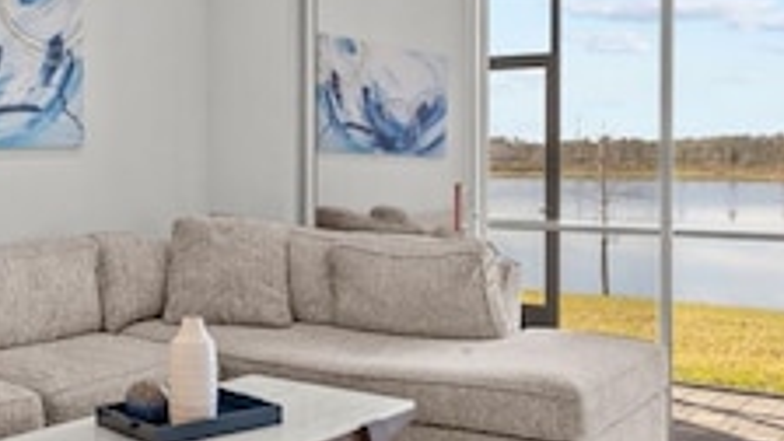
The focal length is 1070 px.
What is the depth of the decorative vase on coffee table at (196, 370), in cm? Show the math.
Opposite edges: (193, 315), (192, 422)
Actual size: about 26.5 cm
Size in the image = sqrt((193 - 192)^2 + (422 - 315)^2) = 107 px
Distance from the camera = focal length * actual size / size in the image = 1070 * 26.5 / 107 = 265.0 cm
